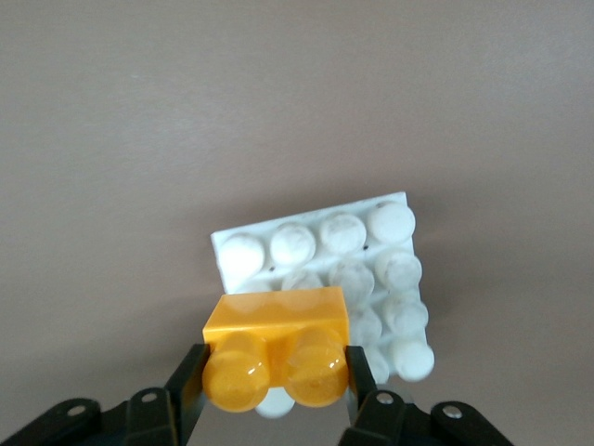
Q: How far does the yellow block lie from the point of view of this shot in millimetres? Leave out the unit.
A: 156
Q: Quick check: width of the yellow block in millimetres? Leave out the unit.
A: 54
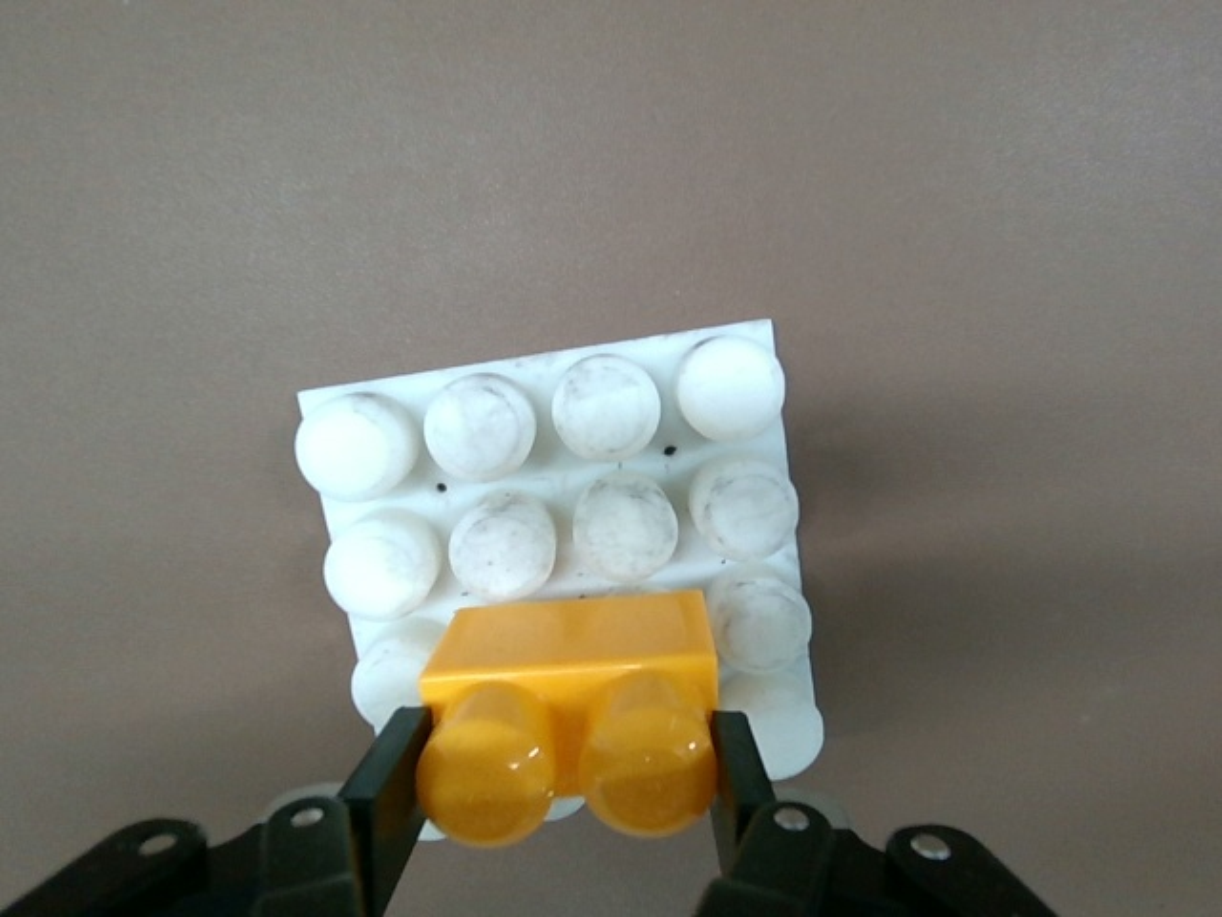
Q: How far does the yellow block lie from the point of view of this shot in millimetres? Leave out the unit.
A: 154
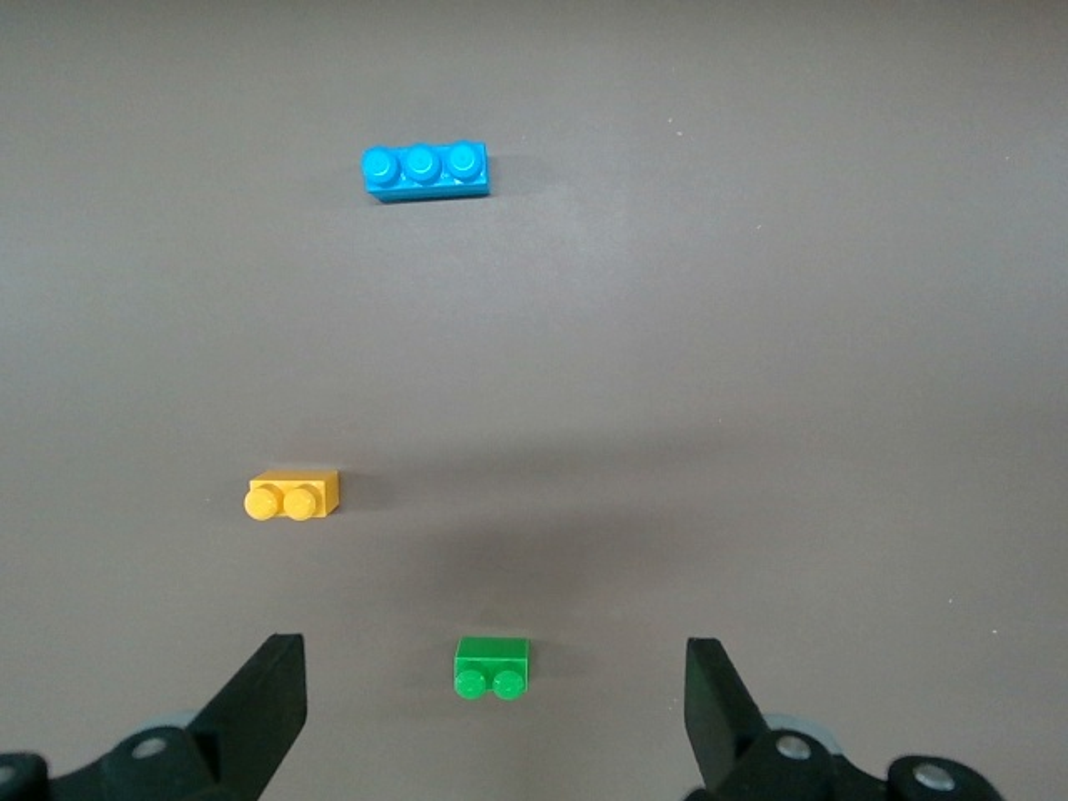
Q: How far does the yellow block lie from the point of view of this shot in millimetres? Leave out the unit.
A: 527
